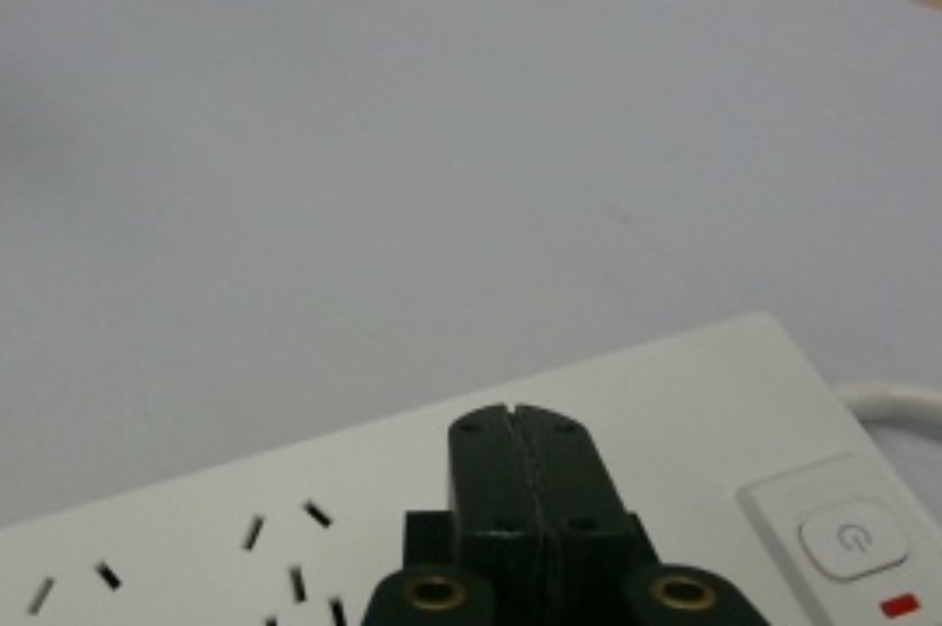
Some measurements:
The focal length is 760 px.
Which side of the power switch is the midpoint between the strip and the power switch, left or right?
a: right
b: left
b

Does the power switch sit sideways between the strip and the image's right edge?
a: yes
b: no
a

